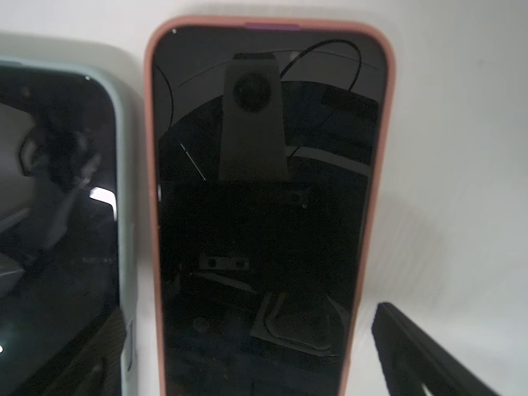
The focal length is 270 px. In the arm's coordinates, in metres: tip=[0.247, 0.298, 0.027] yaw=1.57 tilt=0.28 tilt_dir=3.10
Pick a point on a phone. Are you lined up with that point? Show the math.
Phone: at (267, 101)
Where the gripper would land: (248, 308)
Error right in the picture ~ 0.006 m
Error up in the picture ~ 0.071 m
Picture right, in the arm's axes = (cos(yaw), sin(yaw)) = (cos(1.57), sin(1.57)) = (0.001, 1.000)
Picture up, in the arm's axes = (-sin(yaw), cos(yaw)) = (-1.000, 0.001)
Move = error right * picture right + error up * picture up = 0.006 * (0.001, 1.000) + 0.071 * (-1.000, 0.001) = (-0.071, 0.006) m
New position = tip + move = (0.247, 0.298) + (-0.071, 0.006) = (0.176, 0.304) m
Distance to move = sqrt((-0.071)**2 + 0.006**2) = 0.071 m
Lined up (within 0.02 m)? 0.071 >= 0.02, so no
